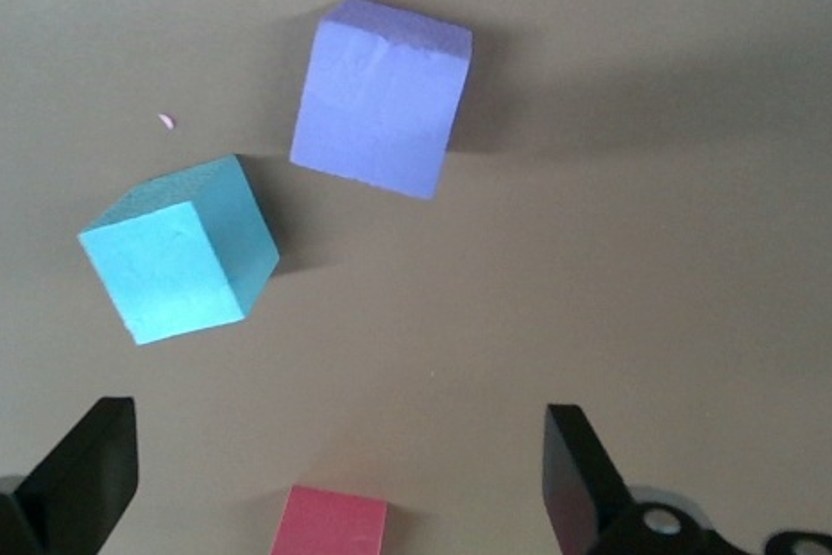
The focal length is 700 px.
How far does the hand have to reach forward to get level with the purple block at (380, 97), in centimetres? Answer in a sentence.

For the fingertips to be even with the purple block at (380, 97), the arm must advance 11.0 cm.

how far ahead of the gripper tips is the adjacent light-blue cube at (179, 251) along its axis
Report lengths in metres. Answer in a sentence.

Ignoring sideways offset, the adjacent light-blue cube at (179, 251) is ahead of the fingertips along the gripper's pointing direction by 0.142 m.

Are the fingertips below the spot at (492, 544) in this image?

No.

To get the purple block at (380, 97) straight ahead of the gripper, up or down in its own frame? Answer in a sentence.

For pointing at the purple block at (380, 97), the required vertical shift in the gripper's frame is up.

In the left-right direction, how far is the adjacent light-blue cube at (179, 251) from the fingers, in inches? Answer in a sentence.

Measured sideways from the fingers, the position of the adjacent light-blue cube at (179, 251) is 3.2 in to the left.

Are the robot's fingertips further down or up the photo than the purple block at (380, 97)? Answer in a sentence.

The robot's fingertips are further down in the photo.

